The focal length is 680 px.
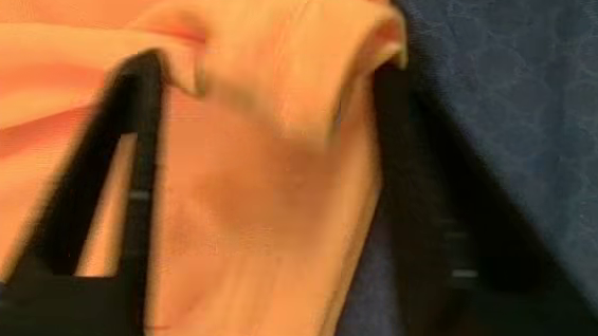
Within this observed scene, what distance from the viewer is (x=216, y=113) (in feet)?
0.45

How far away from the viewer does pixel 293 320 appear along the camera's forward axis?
0.505ft

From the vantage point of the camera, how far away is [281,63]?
4.57 inches

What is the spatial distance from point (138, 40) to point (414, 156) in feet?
0.21

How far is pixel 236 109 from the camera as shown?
4.94 inches

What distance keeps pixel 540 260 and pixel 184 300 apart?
94 mm

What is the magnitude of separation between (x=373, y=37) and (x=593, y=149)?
1.93 inches

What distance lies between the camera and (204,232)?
0.15 metres

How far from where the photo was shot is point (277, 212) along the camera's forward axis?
0.14 meters

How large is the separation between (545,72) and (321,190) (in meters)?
0.05

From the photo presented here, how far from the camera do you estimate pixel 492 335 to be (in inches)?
3.14

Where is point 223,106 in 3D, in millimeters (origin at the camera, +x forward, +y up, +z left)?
(137, 13, 15)

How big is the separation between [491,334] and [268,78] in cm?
5.7

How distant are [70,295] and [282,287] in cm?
7.6

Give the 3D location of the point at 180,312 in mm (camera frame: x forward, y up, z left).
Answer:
(164, -34, 28)

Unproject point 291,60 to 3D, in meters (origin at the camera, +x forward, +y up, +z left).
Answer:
(0.115, 0.018, 0.001)

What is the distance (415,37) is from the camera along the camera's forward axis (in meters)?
0.12

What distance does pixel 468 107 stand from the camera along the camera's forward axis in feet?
0.43
